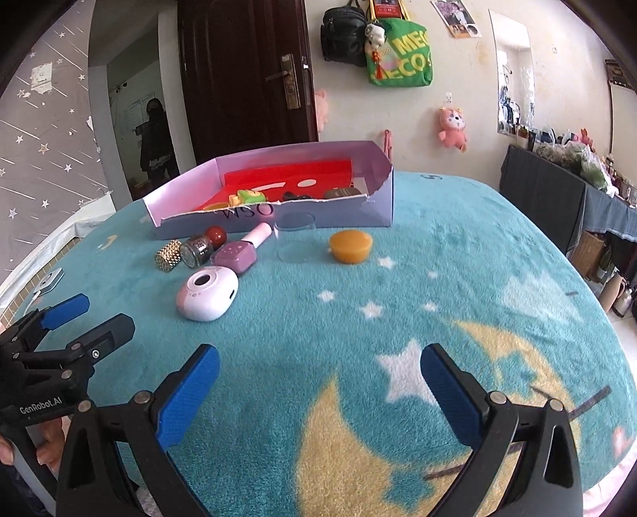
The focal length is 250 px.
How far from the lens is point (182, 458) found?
0.283ft

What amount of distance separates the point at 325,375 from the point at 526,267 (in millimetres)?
215

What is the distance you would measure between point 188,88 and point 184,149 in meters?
0.427

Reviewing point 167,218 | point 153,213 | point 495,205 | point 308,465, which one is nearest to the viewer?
point 308,465

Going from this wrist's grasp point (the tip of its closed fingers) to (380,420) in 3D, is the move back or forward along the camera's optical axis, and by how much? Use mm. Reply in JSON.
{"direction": "back", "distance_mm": 26}

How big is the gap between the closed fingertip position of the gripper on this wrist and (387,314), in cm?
5.5

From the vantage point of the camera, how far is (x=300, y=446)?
0.316 feet

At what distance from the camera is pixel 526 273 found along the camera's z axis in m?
0.170

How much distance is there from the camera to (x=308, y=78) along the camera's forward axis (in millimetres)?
756

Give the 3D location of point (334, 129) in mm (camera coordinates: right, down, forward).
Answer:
(83, -787, 1134)

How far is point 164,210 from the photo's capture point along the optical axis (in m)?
0.296

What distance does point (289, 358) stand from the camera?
0.139m

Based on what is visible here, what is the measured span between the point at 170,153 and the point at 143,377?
285.0 cm

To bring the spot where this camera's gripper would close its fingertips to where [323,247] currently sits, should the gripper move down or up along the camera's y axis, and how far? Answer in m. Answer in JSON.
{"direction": "up", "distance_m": 0.064}

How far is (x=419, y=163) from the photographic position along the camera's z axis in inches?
46.07

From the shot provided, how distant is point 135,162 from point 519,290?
5.197 m

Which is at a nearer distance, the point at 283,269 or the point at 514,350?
the point at 514,350

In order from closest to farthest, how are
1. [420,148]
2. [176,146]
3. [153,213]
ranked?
[153,213] < [420,148] < [176,146]

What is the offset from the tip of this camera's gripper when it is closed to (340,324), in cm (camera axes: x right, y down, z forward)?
(1.3, -0.5, 2.7)

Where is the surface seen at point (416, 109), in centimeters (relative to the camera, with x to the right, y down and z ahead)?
(51.0, -87.3, 98.9)

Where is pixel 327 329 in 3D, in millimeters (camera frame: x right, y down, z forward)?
(6, 35, 154)

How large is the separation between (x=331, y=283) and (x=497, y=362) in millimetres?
135

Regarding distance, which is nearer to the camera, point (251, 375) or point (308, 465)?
point (308, 465)

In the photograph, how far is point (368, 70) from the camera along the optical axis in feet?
2.706

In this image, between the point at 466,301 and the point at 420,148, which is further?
the point at 420,148

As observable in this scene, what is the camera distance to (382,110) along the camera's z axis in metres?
1.028

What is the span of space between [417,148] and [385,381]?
4.414 ft
